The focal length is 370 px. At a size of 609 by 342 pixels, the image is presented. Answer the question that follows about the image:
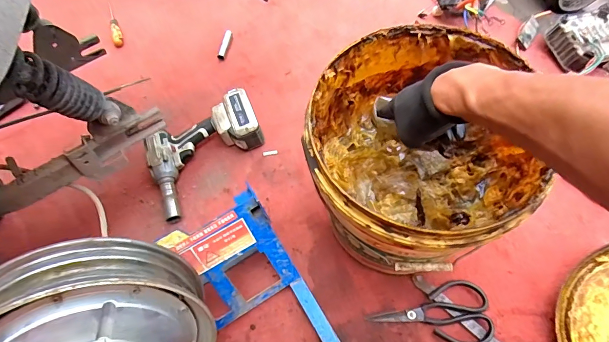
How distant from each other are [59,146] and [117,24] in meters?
0.384

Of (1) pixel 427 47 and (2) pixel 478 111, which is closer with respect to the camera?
(2) pixel 478 111

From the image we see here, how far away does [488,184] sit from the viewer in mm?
549

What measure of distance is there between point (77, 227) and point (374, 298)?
633mm

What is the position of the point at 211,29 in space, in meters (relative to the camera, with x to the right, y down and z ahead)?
(-0.251, -0.381, 0.990)

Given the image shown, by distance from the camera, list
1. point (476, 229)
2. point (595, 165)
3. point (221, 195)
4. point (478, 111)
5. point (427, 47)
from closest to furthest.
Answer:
point (595, 165) → point (478, 111) → point (476, 229) → point (427, 47) → point (221, 195)

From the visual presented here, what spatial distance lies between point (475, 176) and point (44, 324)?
21.85 inches

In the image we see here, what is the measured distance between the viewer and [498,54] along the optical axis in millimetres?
469

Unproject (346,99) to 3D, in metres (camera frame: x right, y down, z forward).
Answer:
(0.064, -0.107, 0.552)

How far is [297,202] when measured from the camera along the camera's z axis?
74.4cm

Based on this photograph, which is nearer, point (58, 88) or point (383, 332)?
point (58, 88)

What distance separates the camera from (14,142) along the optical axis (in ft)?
2.853

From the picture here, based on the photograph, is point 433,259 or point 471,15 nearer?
point 433,259

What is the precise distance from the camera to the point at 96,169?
21.30 inches

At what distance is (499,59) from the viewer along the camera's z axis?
47.1 cm

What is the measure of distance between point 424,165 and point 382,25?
53.3 centimetres

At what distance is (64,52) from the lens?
24.47 inches

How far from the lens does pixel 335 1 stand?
100.3 centimetres

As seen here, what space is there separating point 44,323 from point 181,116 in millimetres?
611

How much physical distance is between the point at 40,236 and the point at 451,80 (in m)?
0.871

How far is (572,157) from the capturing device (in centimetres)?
24.4

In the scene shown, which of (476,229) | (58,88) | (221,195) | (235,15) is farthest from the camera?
(235,15)

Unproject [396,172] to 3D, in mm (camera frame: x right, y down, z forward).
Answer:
(140, 2, 563)
